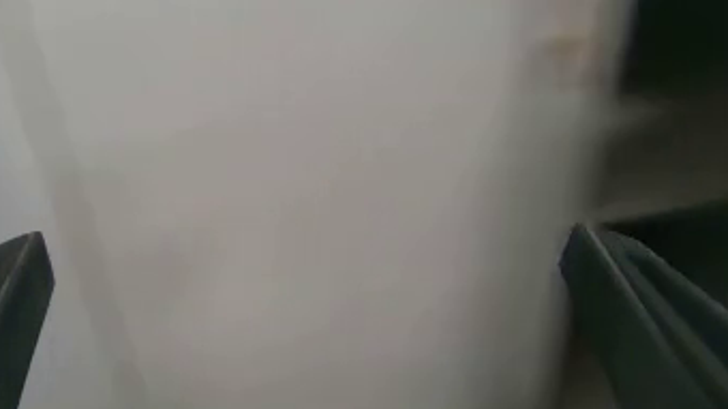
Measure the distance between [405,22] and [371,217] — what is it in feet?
0.476

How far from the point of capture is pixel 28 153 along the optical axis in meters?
0.422

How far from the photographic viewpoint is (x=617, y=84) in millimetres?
542

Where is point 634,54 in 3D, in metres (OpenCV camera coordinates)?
(0.186, -0.103, 0.533)

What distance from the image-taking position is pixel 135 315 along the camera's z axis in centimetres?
51.2

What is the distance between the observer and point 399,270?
1.872ft

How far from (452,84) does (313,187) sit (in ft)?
0.384

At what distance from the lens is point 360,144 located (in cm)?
49.9

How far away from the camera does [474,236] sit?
22.69 inches

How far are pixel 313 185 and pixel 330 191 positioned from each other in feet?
0.047

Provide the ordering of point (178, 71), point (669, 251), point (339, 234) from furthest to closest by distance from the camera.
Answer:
point (669, 251) > point (339, 234) > point (178, 71)

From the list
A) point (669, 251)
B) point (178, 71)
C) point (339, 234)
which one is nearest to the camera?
point (178, 71)

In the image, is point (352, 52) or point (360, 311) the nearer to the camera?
point (352, 52)

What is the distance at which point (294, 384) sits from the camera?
0.603 meters

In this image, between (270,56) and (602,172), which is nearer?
(270,56)

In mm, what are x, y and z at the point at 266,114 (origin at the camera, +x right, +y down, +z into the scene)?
(-65, -59, 463)

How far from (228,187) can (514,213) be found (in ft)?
0.765

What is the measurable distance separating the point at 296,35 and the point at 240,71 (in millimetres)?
41

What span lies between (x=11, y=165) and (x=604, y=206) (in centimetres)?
45.3

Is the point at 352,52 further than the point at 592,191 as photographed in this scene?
No

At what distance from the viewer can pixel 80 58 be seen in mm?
404

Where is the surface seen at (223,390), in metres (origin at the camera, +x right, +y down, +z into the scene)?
(-0.121, 0.160, 0.582)

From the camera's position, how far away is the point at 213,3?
16.31 inches
